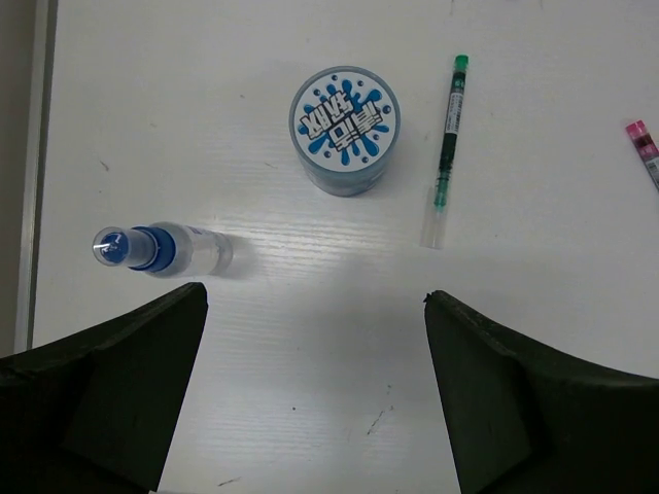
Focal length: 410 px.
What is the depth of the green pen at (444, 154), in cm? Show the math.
Actual size ≈ 14.0 cm
Edge pixels: (431, 247), (459, 56)
Size in the image = √((459 - 431)² + (247 - 56)²) = 193 px
Distance = focal length × actual size / size in the image = 410 × 14.0 / 193 = 29.7 cm
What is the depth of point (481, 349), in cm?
9.4
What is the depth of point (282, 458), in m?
0.293
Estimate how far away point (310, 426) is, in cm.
29.3
